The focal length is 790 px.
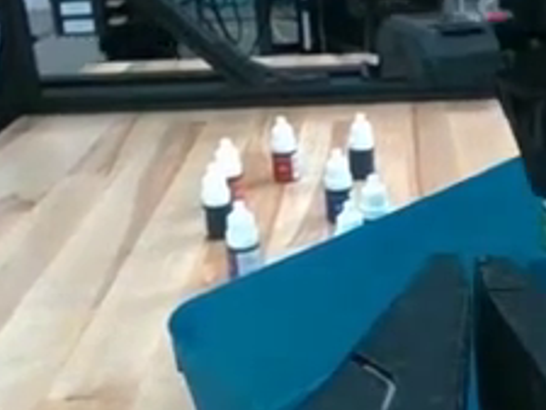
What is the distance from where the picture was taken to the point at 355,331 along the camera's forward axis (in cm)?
38.2

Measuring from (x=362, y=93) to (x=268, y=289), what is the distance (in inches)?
17.87

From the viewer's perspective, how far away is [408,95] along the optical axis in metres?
0.751

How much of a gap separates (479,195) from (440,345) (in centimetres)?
34.3

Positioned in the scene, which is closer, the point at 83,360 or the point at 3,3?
the point at 83,360

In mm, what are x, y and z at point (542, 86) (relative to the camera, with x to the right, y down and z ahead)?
(117, -52, 329)

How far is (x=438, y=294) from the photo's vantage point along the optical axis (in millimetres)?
90

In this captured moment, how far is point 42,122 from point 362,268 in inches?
20.45

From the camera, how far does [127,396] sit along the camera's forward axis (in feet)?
1.272

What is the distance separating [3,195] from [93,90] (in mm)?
213

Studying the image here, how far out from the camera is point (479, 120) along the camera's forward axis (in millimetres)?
689

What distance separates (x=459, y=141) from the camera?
0.648 metres

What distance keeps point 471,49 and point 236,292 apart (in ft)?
0.455

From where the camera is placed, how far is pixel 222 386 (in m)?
0.289

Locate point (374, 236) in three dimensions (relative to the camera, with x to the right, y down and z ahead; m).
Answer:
(0.049, 0.015, 0.371)

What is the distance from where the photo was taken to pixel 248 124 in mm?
741

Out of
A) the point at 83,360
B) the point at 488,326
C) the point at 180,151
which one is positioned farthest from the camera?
the point at 180,151

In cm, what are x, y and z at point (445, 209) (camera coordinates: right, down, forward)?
(8.8, 0.2, 39.3)

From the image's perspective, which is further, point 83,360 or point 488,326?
point 83,360

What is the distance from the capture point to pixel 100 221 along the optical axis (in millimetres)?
572

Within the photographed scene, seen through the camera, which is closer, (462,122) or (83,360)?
(83,360)

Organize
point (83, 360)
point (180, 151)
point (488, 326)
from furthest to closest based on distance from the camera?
point (180, 151) → point (83, 360) → point (488, 326)
